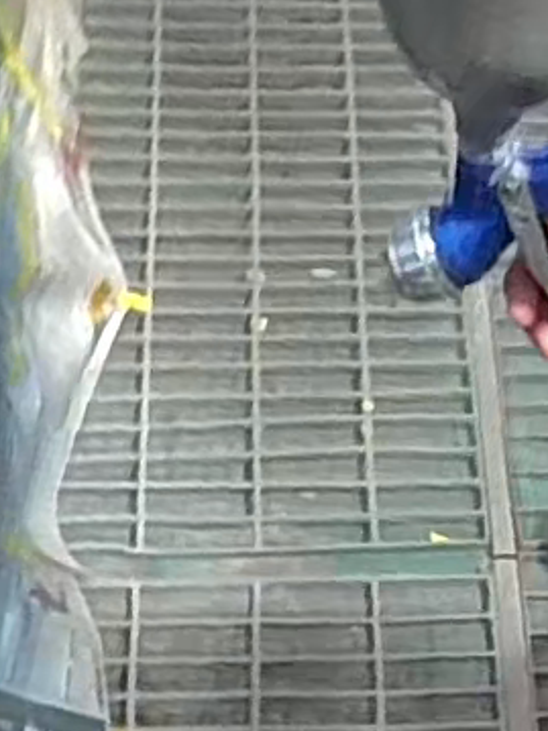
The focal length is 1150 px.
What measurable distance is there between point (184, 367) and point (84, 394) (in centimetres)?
12.7

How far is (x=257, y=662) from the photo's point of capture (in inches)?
51.30

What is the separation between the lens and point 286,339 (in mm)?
1467

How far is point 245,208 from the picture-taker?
5.145 ft

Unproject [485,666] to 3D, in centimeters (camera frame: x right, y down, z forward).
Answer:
(24.1, 34.2, 129.5)

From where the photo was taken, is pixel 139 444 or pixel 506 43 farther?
pixel 139 444

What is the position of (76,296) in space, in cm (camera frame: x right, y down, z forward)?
(-21.4, -7.6, 127.0)

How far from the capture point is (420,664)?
4.257ft

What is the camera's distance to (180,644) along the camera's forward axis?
4.304 ft

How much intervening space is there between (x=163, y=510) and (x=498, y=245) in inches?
37.21

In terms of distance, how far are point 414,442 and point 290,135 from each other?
1.630 feet

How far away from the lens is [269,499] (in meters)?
1.383

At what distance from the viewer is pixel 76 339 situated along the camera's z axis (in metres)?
1.262

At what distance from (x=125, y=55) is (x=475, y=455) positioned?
756 mm

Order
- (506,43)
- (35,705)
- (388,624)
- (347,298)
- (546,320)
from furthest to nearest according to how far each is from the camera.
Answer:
1. (347,298)
2. (388,624)
3. (35,705)
4. (546,320)
5. (506,43)

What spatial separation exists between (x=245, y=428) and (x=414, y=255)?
3.084 feet

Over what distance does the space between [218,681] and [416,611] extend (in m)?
0.236

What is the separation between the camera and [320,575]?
4.379 ft

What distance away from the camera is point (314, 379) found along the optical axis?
1.445 metres

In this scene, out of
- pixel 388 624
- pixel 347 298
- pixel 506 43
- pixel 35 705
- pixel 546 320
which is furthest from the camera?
pixel 347 298

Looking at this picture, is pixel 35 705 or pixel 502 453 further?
pixel 502 453

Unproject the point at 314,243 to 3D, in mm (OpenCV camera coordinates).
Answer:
(56, -165, 1552)

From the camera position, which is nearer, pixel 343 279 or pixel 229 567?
pixel 229 567
